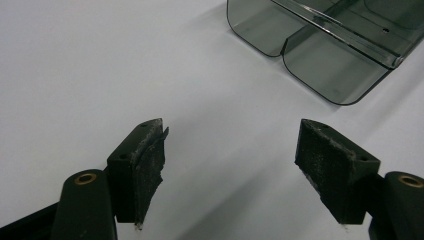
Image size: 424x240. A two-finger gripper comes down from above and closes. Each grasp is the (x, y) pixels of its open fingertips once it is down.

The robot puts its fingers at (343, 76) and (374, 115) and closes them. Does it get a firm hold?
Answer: Yes

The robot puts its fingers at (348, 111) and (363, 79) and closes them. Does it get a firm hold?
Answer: No

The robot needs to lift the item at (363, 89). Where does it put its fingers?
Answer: [[339, 78], [378, 107]]

